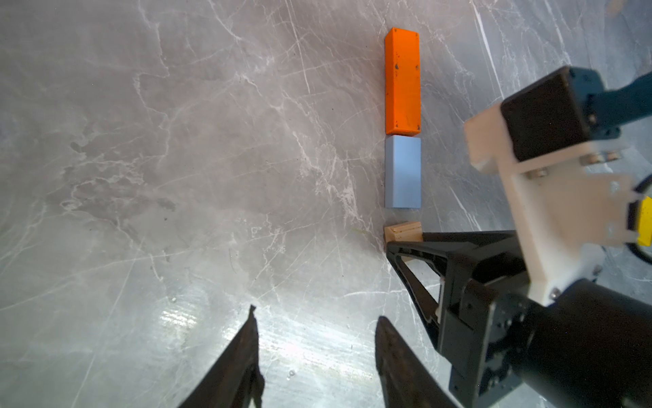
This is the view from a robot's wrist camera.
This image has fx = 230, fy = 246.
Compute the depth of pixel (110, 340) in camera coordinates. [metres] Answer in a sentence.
It's 0.152 meters away.
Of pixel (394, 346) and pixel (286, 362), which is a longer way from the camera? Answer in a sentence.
Pixel (286, 362) is farther.
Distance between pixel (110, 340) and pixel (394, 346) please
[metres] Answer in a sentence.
It's about 0.185 meters.
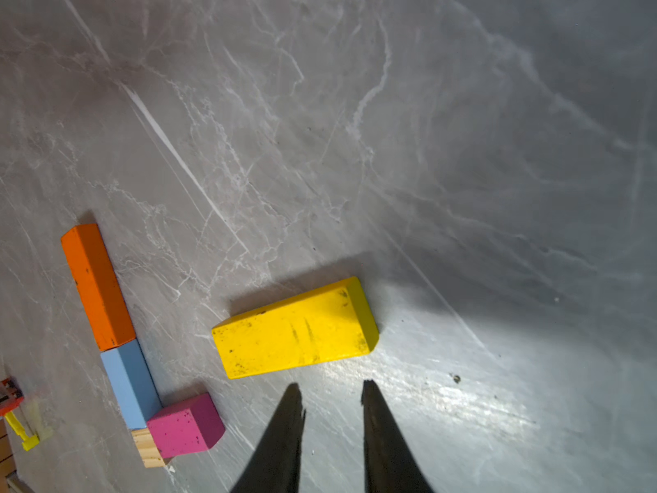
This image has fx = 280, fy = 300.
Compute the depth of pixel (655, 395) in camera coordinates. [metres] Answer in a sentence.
It's 0.090 meters away.
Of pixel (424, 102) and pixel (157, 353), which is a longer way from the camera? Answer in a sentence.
Pixel (157, 353) is farther.
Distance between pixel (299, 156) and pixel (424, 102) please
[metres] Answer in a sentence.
It's about 0.059 meters.
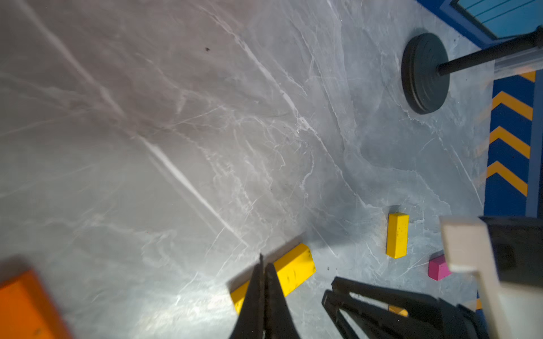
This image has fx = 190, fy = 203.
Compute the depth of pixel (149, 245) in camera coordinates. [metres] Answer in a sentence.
It's 0.151 meters away.
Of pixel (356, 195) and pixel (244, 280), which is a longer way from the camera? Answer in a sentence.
Pixel (356, 195) is farther.
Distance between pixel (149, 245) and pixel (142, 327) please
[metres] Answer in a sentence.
It's about 0.062 meters.
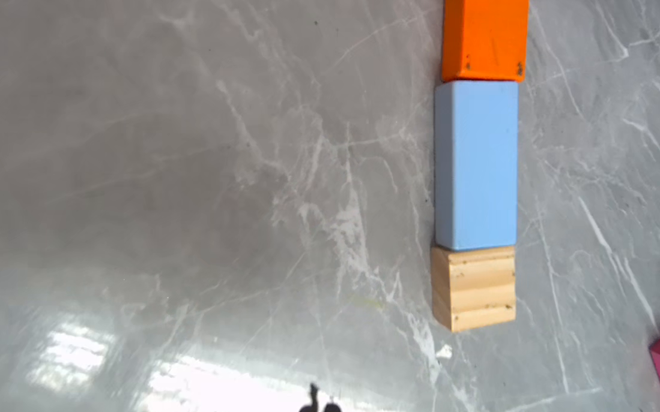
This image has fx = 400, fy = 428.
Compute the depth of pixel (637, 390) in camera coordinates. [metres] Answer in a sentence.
It's 0.209 meters away.
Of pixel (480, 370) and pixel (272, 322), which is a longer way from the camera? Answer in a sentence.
Pixel (480, 370) is farther.
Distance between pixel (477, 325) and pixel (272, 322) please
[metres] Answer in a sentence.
It's about 0.081 meters.
